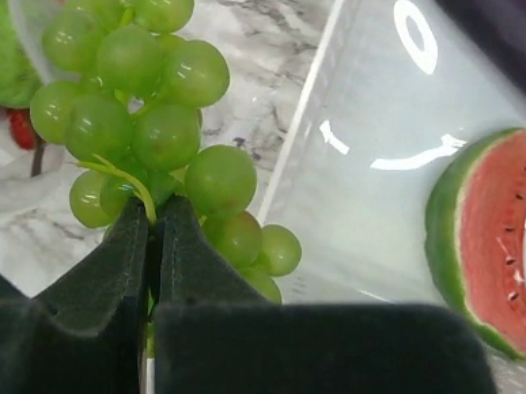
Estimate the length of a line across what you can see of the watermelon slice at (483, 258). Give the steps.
True span: about 12.7 cm
Opposite edges: (474, 145), (490, 344)
Apparent span = sqrt((490 - 474)^2 + (344 - 145)^2) = 200 px
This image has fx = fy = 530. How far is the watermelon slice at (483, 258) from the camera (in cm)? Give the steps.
Depth = focal length * true span / apparent span = 530 * 12.7 / 200 = 33.7 cm
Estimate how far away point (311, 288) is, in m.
0.390
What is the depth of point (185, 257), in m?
0.095
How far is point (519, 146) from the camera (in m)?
0.342
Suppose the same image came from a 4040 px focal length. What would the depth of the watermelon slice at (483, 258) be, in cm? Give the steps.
Depth = focal length * true span / apparent span = 4040 * 12.7 / 200 = 256.5 cm
